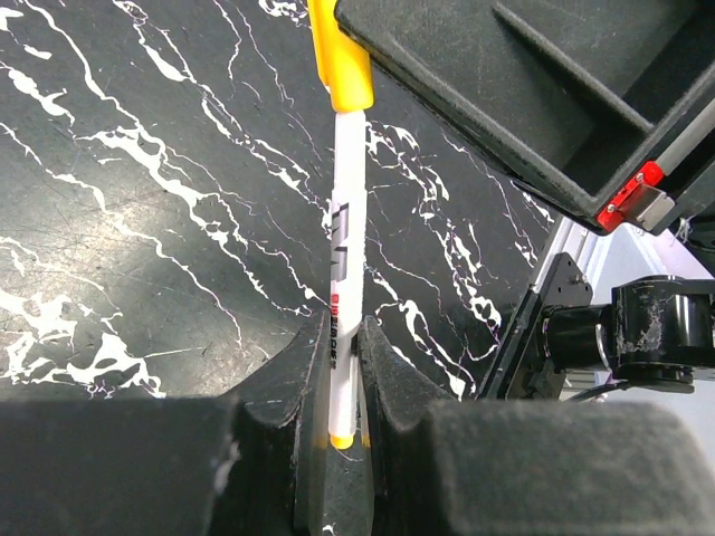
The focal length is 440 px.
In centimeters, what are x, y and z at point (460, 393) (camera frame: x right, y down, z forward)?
(9.2, 10.1, 36.2)

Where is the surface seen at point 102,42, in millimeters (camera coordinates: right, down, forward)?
(-141, -129, 246)

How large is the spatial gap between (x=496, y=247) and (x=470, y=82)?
335 millimetres

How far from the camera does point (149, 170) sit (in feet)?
0.818

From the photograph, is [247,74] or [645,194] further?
[247,74]

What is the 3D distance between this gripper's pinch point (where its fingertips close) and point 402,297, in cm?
19.7

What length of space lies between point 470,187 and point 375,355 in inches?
13.38

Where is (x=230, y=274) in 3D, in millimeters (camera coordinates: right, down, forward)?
(-72, 2, 267)

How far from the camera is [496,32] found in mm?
102

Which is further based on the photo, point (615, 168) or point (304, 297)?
point (304, 297)

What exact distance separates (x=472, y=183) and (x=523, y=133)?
313 millimetres

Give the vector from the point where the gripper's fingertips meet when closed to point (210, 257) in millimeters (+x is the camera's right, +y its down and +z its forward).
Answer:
(-81, -27, 112)

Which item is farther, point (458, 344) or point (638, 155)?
point (458, 344)

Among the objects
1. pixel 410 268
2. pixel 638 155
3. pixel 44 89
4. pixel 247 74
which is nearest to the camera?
pixel 638 155

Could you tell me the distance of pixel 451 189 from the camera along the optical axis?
39.7 centimetres

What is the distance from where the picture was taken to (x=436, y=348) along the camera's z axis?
1.162 ft

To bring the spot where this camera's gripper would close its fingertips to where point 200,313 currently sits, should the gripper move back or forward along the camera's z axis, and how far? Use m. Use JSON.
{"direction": "forward", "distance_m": 0.104}

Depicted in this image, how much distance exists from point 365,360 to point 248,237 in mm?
191

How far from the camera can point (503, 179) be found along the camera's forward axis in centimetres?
44.4

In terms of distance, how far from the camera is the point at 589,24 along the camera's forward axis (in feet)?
0.344

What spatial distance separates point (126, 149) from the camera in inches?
9.62

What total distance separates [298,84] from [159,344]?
8.09 inches

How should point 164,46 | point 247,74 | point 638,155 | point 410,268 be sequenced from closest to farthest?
point 638,155 → point 164,46 → point 247,74 → point 410,268

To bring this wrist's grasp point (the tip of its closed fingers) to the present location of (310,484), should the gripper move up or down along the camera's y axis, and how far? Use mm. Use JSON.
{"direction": "down", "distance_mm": 23}

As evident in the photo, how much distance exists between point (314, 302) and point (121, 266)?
120 mm

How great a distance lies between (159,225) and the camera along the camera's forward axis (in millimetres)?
248

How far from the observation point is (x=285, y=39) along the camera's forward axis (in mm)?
319
